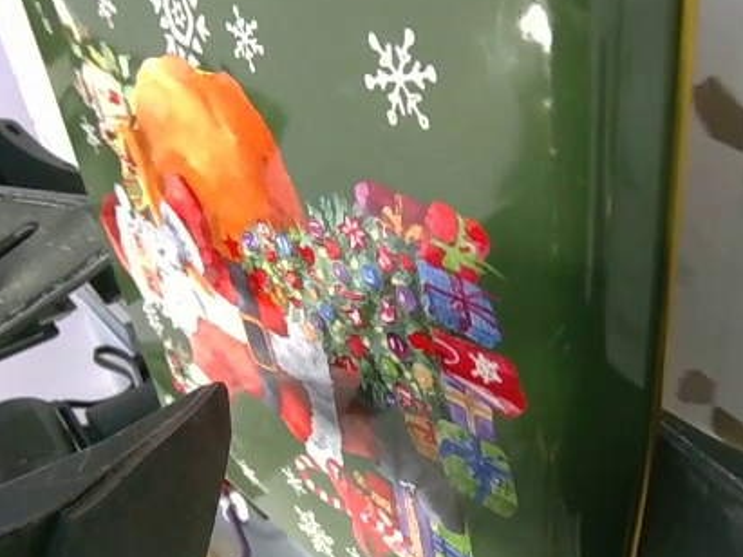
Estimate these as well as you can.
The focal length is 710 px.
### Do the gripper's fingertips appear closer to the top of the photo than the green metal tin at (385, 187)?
No.

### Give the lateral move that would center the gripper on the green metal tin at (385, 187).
0.3 centimeters left.

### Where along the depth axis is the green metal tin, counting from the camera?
10.3 centimeters.

